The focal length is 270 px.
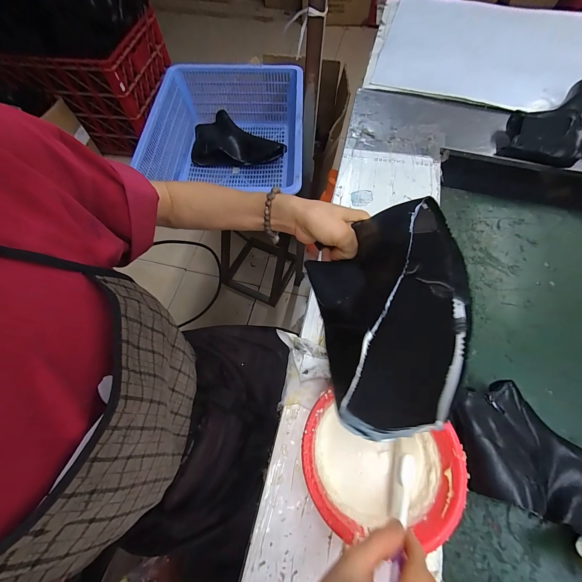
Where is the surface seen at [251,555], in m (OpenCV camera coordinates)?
(-0.052, 0.346, 0.357)

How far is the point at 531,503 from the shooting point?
1.124 ft

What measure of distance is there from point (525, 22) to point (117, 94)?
176.2cm

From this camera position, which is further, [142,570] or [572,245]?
[572,245]

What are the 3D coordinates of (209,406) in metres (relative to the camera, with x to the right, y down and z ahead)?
(-0.122, 0.173, 0.407)

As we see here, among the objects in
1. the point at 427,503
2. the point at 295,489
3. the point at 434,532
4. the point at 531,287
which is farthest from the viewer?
the point at 531,287

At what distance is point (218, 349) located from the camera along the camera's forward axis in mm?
518

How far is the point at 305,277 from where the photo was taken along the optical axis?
138.4 cm

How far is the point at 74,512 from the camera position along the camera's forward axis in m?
0.182

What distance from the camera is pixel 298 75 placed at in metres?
0.749

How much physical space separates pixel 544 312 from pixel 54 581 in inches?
29.89

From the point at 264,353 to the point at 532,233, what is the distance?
0.650 metres

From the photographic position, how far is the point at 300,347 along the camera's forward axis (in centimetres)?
45.7

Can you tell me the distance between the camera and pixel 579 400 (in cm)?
45.8

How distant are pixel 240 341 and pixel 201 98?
748mm

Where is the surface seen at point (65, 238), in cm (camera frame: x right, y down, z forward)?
(-17.4, -4.0, 21.0)

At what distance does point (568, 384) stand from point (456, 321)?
0.417 meters

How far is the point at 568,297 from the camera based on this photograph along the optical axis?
54.1 centimetres

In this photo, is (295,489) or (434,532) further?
(295,489)

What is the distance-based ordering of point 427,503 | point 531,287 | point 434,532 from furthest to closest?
point 531,287 → point 427,503 → point 434,532

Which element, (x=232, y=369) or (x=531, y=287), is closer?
(x=232, y=369)

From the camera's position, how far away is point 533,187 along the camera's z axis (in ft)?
3.481

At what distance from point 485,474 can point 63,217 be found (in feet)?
1.841
